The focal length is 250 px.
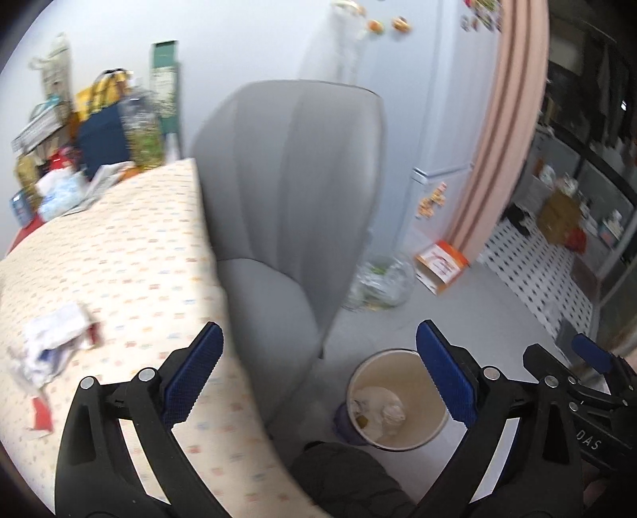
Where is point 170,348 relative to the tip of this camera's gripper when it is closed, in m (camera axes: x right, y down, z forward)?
(-0.133, 0.050, 0.050)

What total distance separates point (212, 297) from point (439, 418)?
0.528 meters

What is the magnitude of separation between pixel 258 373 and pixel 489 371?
1.554ft

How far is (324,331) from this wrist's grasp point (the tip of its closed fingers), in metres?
0.412

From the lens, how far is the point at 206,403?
152 millimetres

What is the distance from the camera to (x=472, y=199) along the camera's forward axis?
1053 millimetres

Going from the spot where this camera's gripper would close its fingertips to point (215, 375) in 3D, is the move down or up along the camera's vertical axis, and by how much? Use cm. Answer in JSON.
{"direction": "down", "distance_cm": 6.5}

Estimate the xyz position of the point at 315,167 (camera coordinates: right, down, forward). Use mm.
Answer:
(-4, -167, 449)

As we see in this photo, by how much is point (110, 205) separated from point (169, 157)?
22.1cm

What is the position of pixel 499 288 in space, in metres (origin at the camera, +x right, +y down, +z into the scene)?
(1.087, 0.201, 1.167)

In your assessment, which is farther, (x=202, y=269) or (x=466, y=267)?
(x=466, y=267)

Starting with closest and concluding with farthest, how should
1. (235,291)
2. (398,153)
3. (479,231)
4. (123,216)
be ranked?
(123,216)
(235,291)
(398,153)
(479,231)

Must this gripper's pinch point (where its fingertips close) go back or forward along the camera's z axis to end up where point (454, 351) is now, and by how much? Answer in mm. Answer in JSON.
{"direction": "back", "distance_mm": 52}

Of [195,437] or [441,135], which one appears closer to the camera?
[195,437]

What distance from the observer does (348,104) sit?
0.374m

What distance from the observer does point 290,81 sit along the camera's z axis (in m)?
0.461

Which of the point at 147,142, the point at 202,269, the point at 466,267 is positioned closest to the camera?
the point at 202,269

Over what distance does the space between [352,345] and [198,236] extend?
2.676ft

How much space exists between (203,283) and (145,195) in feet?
0.884

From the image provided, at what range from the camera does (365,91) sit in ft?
1.221

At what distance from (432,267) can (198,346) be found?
1.213 meters

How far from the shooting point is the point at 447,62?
49.7 centimetres

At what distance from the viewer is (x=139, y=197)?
358 millimetres

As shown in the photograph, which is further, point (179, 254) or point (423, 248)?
point (423, 248)

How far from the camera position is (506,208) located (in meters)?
1.797

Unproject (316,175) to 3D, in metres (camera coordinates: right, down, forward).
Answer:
(-0.003, -0.151, 0.452)

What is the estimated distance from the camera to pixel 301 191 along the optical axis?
19.22 inches
